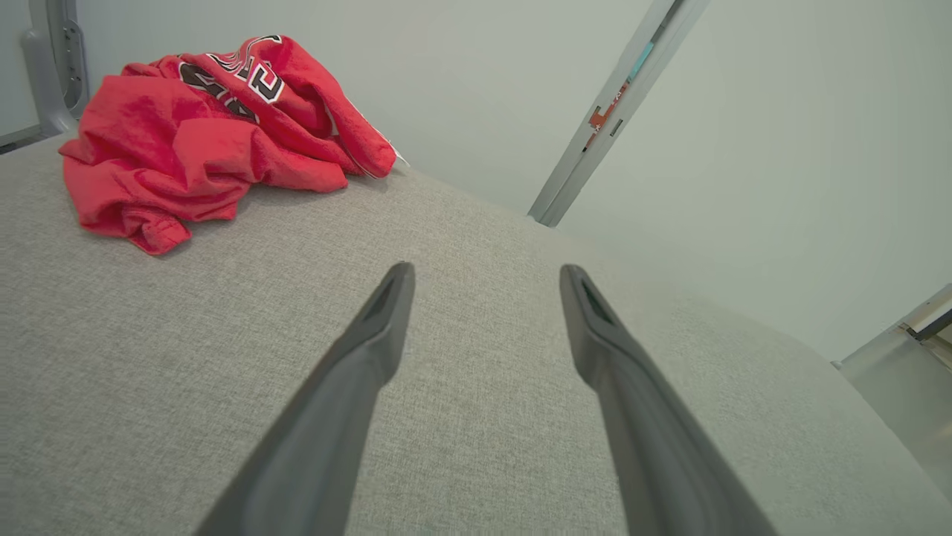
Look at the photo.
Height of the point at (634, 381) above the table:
6 inches
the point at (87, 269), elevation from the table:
0 inches
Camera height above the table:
8 inches
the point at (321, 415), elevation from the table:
5 inches
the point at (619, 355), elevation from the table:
6 inches
